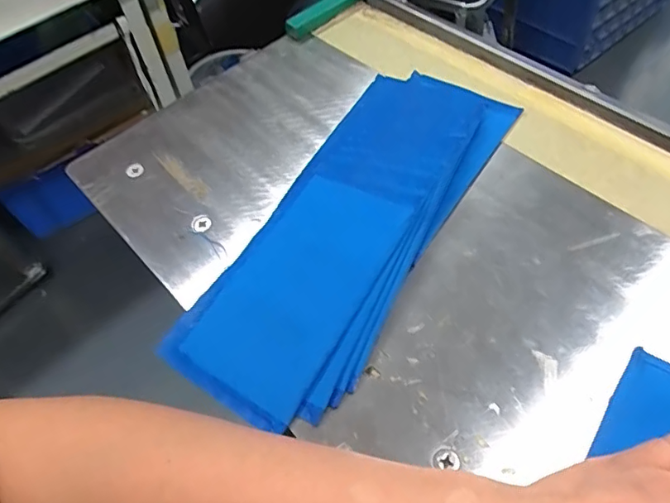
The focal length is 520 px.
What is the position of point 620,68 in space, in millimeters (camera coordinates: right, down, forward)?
(1062, -681, 1924)

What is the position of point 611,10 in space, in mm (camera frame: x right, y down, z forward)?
(905, -789, 1693)

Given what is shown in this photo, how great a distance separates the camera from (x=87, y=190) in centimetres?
34.4

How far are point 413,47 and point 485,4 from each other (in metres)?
1.002

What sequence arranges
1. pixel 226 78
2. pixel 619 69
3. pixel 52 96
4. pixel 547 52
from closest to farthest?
1. pixel 226 78
2. pixel 52 96
3. pixel 547 52
4. pixel 619 69

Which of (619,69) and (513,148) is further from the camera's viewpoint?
(619,69)

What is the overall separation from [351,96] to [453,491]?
0.294 metres

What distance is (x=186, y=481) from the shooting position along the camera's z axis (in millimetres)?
196

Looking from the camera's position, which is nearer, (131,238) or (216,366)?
(216,366)

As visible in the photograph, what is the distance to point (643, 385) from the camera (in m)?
0.240

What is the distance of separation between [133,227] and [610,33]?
1.977m

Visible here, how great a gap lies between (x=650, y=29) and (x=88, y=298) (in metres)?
2.210

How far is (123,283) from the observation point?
4.723 ft

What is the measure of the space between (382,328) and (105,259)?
1.359m

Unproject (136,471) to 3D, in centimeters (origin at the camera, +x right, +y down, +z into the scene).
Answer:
(-7.7, 8.5, 20.1)

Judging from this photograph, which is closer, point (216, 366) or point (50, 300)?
point (216, 366)

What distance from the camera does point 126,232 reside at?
33.5 cm

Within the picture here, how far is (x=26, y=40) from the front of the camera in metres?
0.919

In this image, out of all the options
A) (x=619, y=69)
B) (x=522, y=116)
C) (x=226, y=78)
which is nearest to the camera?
(x=522, y=116)

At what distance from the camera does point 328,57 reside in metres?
0.416

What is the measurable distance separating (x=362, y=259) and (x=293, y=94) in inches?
6.98

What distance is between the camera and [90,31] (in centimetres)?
101.7

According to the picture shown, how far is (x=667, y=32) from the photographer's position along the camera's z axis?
1.979 metres
